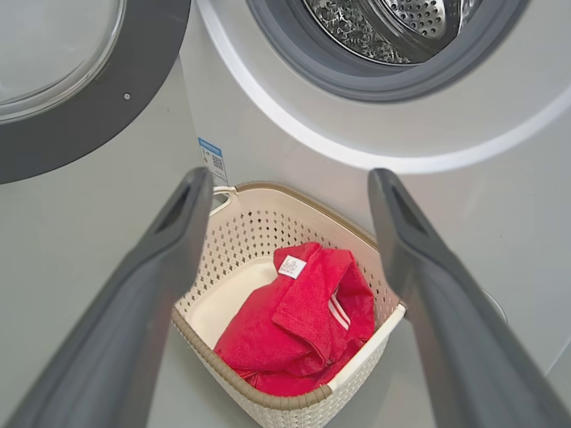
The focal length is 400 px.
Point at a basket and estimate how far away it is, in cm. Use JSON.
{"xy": [269, 218], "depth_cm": 57.5}
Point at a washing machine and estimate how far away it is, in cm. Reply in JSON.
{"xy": [395, 15], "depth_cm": 73.8}
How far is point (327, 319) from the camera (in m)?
0.442
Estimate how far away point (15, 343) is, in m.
0.543
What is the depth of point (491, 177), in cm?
35.4
